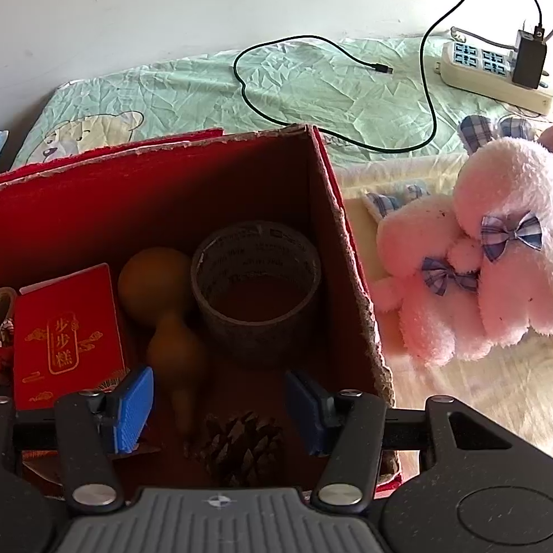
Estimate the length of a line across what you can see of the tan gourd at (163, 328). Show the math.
Real size ≈ 13.9 cm
Endpoints: (148, 248), (186, 452)
Size in the image = √((186 − 148)² + (452 − 248)²) = 208 px
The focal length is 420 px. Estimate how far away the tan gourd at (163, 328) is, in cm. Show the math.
Distance = focal length × real size / size in the image = 420 × 13.9 / 208 = 28.1 cm
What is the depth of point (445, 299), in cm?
24.6
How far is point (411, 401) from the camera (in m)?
0.25
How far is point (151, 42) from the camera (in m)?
0.57
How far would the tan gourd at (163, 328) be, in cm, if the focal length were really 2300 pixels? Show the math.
Distance = focal length × real size / size in the image = 2300 × 13.9 / 208 = 153.7 cm
